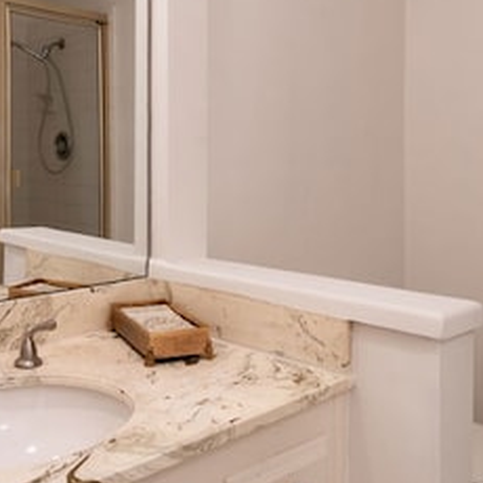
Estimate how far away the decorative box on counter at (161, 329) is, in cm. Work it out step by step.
Opposite edges: (116, 335), (208, 330)
Real size ≈ 18.8 cm
Apparent size = √((208 − 116)² + (335 − 330)²) = 92 px
Focal length ≈ 660 px
Distance = focal length × real size / apparent size = 660 × 18.8 / 92 = 134.9 cm
